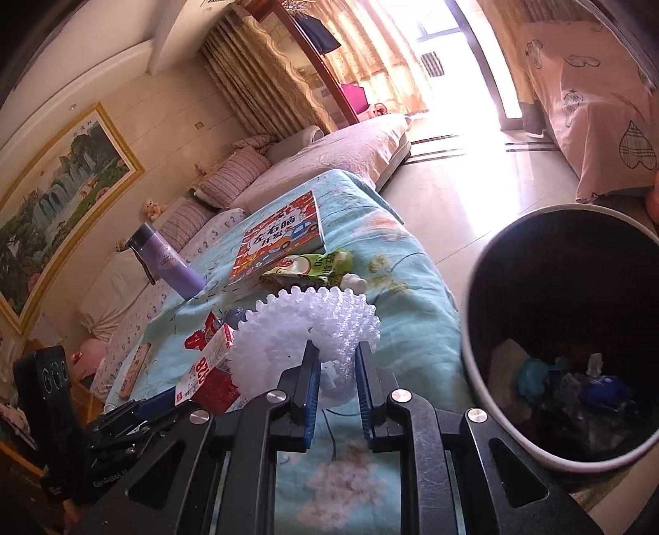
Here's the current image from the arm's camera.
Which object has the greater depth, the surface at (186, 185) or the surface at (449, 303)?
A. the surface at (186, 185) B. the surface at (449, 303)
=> A. the surface at (186, 185)
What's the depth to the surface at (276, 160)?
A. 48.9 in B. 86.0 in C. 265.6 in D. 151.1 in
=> B. 86.0 in
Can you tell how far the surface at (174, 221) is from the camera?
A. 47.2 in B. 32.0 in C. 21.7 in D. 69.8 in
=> D. 69.8 in
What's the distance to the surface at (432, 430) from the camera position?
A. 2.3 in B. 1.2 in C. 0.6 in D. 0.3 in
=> A. 2.3 in
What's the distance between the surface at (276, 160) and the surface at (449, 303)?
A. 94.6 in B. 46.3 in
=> A. 94.6 in
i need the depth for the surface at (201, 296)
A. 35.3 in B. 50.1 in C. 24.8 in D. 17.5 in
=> D. 17.5 in
